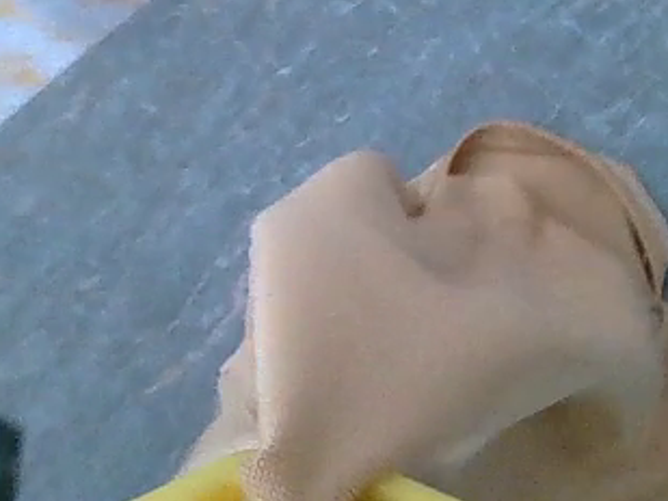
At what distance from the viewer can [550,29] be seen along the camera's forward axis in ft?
1.340

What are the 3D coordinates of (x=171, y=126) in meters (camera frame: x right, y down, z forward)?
(-0.118, -0.091, 0.605)

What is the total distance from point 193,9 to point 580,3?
31.7cm

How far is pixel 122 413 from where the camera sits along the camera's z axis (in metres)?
0.573

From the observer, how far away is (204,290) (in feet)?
1.783

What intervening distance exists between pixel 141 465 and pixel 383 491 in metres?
0.498

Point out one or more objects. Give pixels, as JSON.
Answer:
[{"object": "t-shirt", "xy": [465, 312]}]

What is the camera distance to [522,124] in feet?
1.219

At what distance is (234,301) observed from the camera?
0.523 meters

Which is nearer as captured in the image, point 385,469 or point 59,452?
point 385,469

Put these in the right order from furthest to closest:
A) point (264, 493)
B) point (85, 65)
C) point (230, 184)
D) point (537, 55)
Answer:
point (85, 65) > point (230, 184) > point (537, 55) > point (264, 493)

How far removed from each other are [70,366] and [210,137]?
0.205 m

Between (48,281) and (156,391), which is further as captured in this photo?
(48,281)

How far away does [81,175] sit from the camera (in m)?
0.675

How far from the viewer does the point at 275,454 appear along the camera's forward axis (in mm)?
83

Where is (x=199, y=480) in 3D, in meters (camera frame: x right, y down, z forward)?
(-0.013, 0.022, 0.084)

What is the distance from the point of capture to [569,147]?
1.174ft

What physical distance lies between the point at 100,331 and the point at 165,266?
0.080 meters
